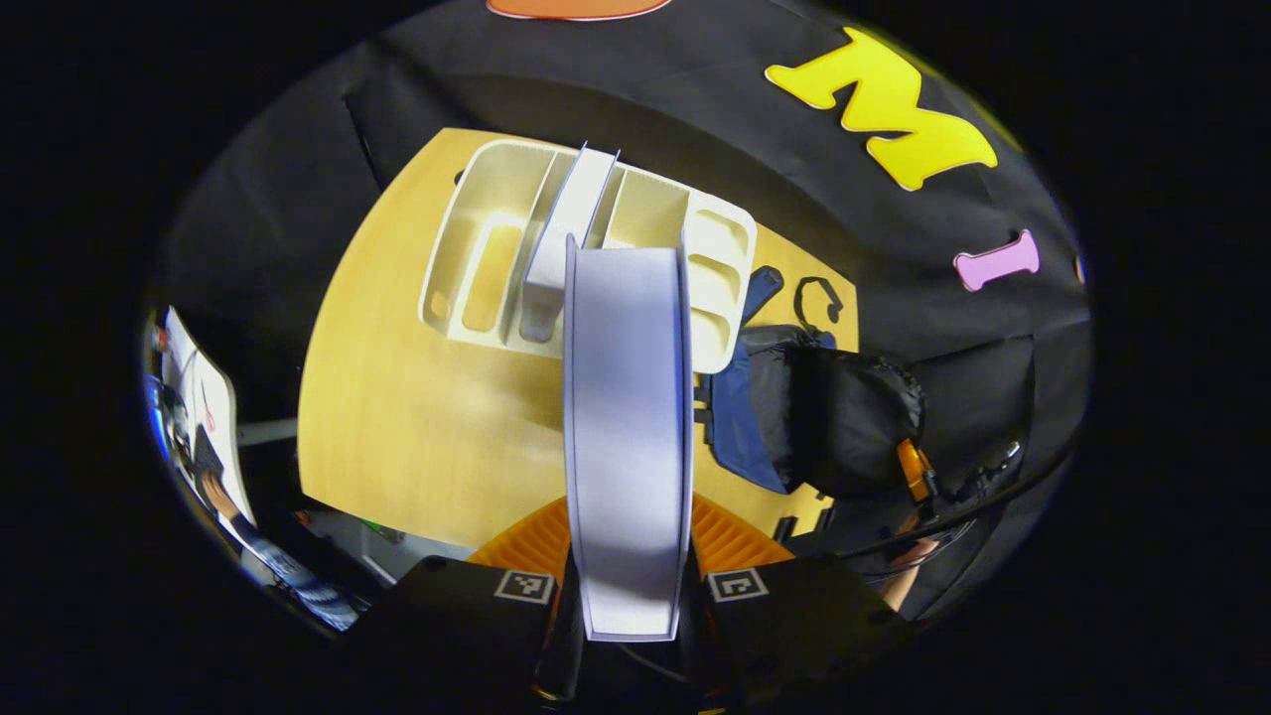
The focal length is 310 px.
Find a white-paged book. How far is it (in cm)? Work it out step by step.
Position in the image: (629, 356)
Endpoints: (565, 442), (691, 442)
Apparent span = 691 − 565 = 126 px
Real span ≈ 3.7 cm
Depth = focal length × real span ÷ apparent span = 310 × 3.7 ÷ 126 = 9.1 cm
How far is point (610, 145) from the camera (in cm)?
42.1
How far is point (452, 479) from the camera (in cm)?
35.2
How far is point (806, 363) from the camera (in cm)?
52.1
